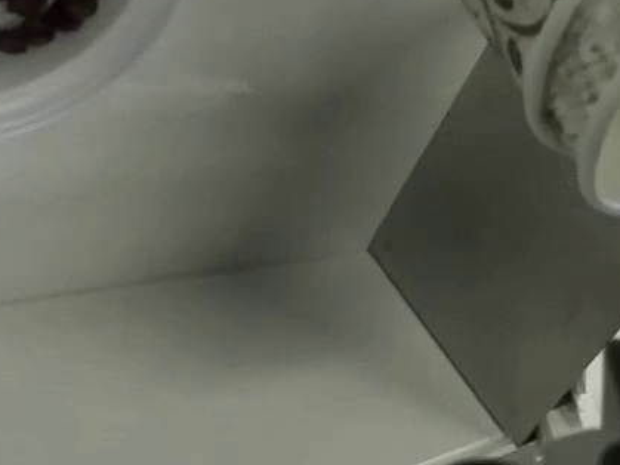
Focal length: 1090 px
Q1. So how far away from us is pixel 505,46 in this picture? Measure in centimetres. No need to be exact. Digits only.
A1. 20

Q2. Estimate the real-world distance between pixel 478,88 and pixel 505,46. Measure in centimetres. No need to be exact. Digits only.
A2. 19

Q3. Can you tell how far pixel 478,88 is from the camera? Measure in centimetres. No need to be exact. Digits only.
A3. 39

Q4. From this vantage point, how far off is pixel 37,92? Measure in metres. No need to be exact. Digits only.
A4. 0.29

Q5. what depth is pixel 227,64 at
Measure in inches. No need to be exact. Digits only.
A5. 13

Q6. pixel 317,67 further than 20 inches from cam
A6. no

